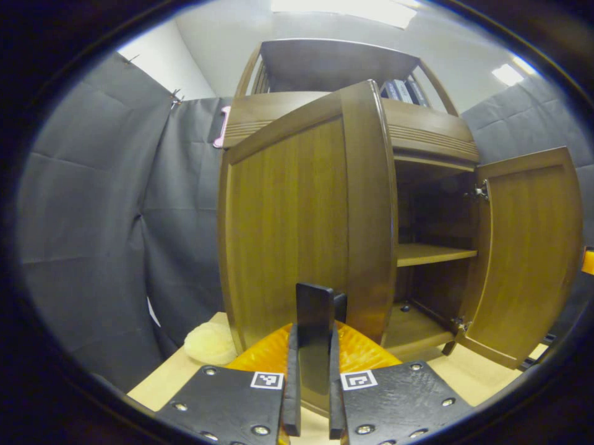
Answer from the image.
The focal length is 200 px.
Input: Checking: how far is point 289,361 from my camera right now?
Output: 0.082 m.
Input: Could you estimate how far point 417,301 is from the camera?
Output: 0.634 m.
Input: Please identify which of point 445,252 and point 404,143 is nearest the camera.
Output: Point 404,143.
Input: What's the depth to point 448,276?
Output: 0.464 m.
